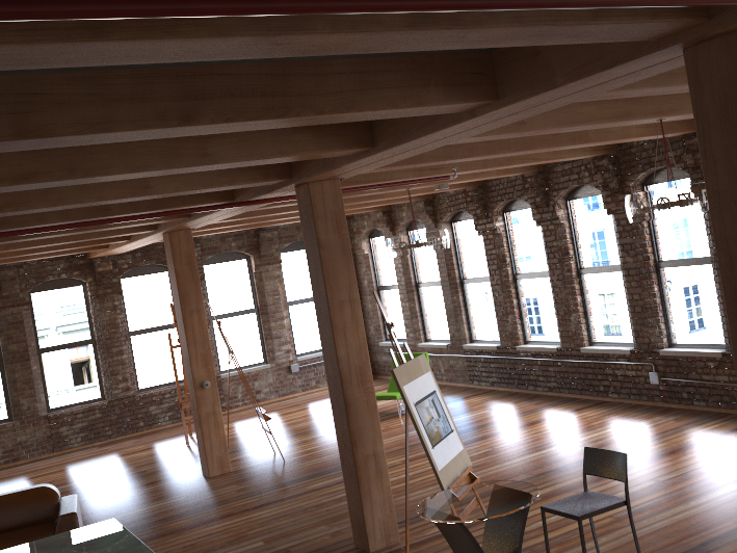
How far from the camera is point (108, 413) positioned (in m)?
15.8

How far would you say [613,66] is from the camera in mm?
4072

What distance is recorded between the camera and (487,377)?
47.3 feet

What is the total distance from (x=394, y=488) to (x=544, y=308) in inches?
179

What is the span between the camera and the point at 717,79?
372 cm

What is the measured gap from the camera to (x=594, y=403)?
11.9m

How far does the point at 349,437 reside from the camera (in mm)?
7605

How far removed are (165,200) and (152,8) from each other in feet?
22.0

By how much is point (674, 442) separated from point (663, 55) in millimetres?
6274

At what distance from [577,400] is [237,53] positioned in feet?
33.6

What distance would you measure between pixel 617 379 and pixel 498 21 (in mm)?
9329

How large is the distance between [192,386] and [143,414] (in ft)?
16.0

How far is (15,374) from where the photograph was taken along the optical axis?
49.7ft

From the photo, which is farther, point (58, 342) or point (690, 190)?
point (58, 342)

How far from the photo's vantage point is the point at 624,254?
1123cm

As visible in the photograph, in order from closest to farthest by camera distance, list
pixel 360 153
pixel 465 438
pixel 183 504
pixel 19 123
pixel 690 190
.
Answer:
pixel 19 123 → pixel 360 153 → pixel 690 190 → pixel 183 504 → pixel 465 438

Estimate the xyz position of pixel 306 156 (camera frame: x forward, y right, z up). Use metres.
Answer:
(6.03, -0.41, 0.79)

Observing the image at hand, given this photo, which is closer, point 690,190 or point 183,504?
point 690,190

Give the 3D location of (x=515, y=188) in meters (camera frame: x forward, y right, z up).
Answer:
(12.91, 2.07, 1.24)

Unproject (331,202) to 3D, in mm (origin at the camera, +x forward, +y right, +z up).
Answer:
(7621, -308, 616)

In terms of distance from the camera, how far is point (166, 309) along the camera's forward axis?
16.5 meters

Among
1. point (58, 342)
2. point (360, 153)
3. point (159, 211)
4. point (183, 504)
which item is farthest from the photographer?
point (58, 342)
